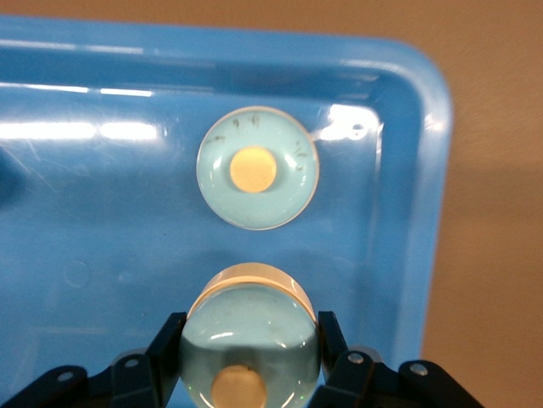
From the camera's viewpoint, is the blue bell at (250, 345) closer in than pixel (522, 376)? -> yep
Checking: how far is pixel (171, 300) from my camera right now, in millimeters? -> roughly 194 millimeters
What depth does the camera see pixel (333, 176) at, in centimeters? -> roughly 18.2 centimeters
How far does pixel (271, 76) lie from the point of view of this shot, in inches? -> roughly 6.2 inches
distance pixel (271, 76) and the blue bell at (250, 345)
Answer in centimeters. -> roughly 12.0 centimeters
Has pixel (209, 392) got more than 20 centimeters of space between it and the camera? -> nope
